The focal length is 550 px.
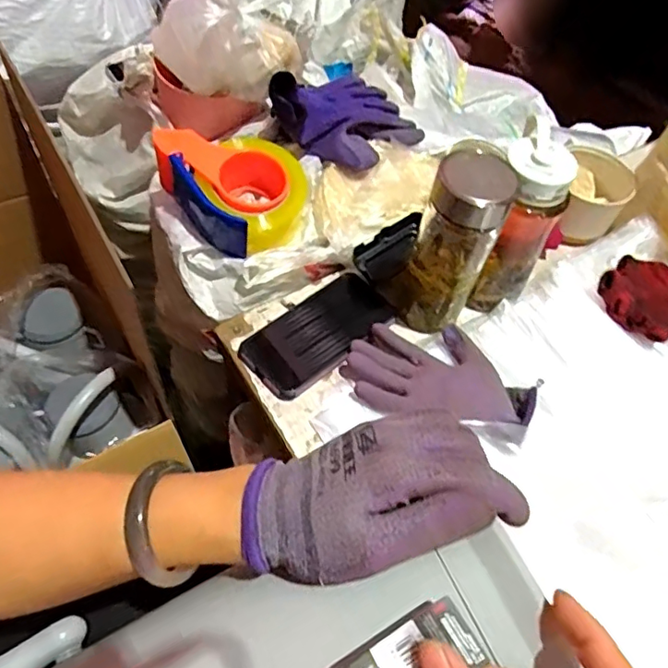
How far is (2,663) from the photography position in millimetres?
349

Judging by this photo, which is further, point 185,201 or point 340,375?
point 185,201

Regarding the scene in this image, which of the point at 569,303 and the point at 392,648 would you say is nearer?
the point at 392,648

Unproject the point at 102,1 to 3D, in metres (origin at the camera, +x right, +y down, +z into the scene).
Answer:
(-0.347, -0.499, 0.834)

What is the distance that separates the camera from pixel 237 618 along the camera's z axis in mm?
299

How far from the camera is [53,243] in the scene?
1034mm

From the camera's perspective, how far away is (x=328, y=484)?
0.922 feet

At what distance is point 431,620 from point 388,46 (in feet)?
2.622

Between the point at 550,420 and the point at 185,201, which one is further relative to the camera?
the point at 185,201

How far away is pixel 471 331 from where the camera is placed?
0.611 m

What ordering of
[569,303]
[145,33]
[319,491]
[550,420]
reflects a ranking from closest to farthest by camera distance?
[319,491] → [550,420] → [569,303] → [145,33]

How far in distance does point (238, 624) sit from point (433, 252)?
0.387m

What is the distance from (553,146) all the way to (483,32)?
200.9cm

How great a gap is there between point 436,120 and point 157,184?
401 millimetres

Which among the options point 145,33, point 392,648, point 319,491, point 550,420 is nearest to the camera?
point 392,648

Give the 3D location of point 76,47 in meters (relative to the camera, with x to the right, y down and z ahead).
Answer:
(-0.400, -0.445, 0.863)

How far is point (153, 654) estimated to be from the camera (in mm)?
301

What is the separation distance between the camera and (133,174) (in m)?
0.784

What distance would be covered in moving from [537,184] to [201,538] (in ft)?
1.349

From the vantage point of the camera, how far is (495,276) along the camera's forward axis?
60.3 cm

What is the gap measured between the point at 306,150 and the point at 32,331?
515 millimetres

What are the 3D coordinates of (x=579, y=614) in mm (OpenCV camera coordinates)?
(108, 123, 240)

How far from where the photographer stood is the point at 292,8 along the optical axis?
39.93 inches
